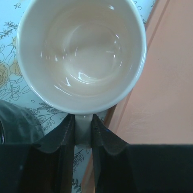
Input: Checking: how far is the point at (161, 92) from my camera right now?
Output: 6.9 in.
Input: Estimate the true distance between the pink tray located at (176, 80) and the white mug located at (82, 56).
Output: 4.2 in.
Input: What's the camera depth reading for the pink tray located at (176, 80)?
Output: 7.0 in.
